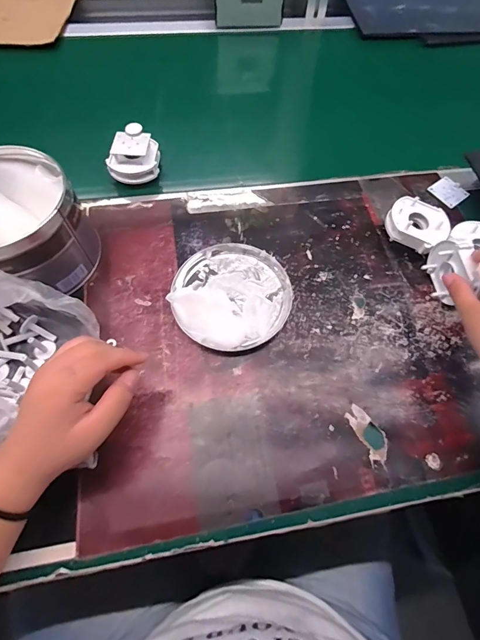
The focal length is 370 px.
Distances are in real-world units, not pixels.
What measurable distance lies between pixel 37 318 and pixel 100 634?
13.94 inches

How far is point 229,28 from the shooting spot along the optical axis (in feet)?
2.157

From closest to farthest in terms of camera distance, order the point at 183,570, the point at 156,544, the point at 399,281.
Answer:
1. the point at 156,544
2. the point at 399,281
3. the point at 183,570

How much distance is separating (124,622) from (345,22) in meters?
1.017

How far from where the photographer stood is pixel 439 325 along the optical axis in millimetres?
399

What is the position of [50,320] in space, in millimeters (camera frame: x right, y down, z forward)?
(-199, -1, 398)

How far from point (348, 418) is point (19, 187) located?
406 mm

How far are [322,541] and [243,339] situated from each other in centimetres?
32.8

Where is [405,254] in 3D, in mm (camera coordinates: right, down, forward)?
(204, -81, 438)

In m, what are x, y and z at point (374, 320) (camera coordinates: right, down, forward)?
(0.148, 0.000, 0.399)

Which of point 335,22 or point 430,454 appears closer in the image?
point 430,454

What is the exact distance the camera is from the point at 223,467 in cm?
34.1

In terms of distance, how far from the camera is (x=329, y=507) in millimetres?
326

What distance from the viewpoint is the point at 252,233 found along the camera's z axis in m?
0.450

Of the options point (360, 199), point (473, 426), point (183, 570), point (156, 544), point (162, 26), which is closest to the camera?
point (156, 544)

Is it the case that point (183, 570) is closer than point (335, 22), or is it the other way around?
point (183, 570)

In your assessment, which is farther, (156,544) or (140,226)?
(140,226)

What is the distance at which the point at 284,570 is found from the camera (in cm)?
51.8

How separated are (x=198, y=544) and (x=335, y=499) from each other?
0.397 ft

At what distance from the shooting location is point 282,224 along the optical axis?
455 mm

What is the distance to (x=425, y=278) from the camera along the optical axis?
1.387 feet

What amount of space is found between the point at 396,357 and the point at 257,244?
0.202 metres

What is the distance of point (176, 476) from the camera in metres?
0.338
